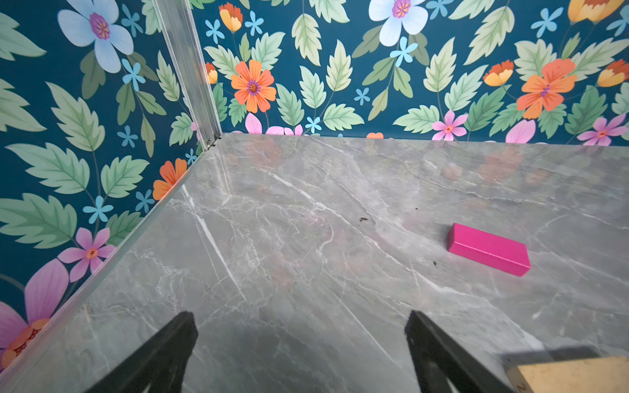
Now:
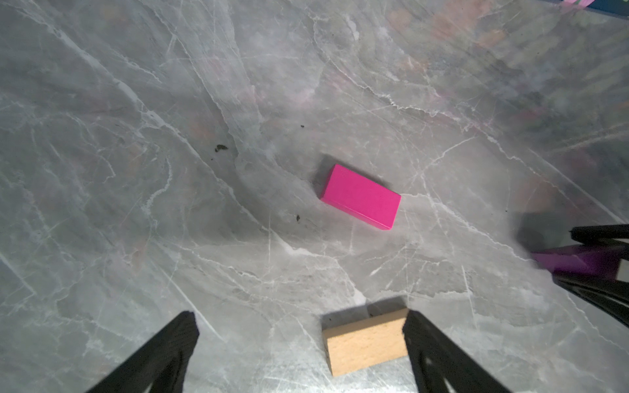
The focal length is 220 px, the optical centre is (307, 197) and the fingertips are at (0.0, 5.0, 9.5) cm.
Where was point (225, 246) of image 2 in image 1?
[379, 280]
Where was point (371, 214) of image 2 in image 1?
[507, 256]
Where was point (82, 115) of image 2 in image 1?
[282, 204]
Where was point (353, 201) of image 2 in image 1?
[484, 247]
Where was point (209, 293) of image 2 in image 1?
[374, 316]
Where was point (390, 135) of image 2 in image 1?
[488, 213]
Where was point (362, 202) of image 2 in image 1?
[493, 247]
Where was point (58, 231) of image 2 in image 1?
[264, 261]
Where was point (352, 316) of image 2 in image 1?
[534, 359]
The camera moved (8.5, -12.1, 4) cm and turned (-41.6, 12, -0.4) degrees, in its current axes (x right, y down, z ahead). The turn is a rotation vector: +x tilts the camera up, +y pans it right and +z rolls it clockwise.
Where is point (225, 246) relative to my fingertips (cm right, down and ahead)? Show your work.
Same point in image 1: (379, 280)
Lens distortion: small
Without the rotation = (379, 280) rotated by (41.6, -12, 0.4) degrees = (329, 113)
Parallax in y = 113 - 246 = -133 px
Pixels from centre = 113 - 197 = -84 px
Depth = (focal length * move down - pixels from centre * move ahead) / parallax = (220 * (-12.1) - (-84) * 4) / (-133) = (-2662 - (-336)) / (-133) = -2326 / (-133) = 17.5 cm
Right of the camera ~ -6.5 cm
Down from the camera ~ 3.6 cm
From the fingertips = (right, down, depth) - fingertips = (-6.5, 3.6, 17.5) - (0.0, 5.0, 9.5) = (-6.5, -1.4, 8.0) cm
Between the fingers? no
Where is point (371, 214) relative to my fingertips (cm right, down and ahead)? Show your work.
Same point in image 1: (507, 256)
Lens distortion: small
Without the rotation = (507, 256) rotated by (41.6, -12, 0.4) degrees = (446, 91)
Parallax in y = 91 - 214 = -123 px
Pixels from centre = 91 - 197 = -106 px
Depth = (focal length * move down - pixels from centre * move ahead) / parallax = (220 * (-12.1) - (-106) * 4) / (-123) = (-2662 - (-424)) / (-123) = -2238 / (-123) = 18.2 cm
Right of the camera = (x - centre x) * depth / focal length = (371 - 307) * 18.2 / 220 = 5.3 cm
Down from the camera = (y - centre y) * depth / focal length = (214 - 197) * 18.2 / 220 = 1.4 cm
From the fingertips = (right, down, depth) - fingertips = (5.3, 1.4, 18.2) - (0.0, 5.0, 9.5) = (5.3, -3.6, 8.7) cm
Between the fingers? no
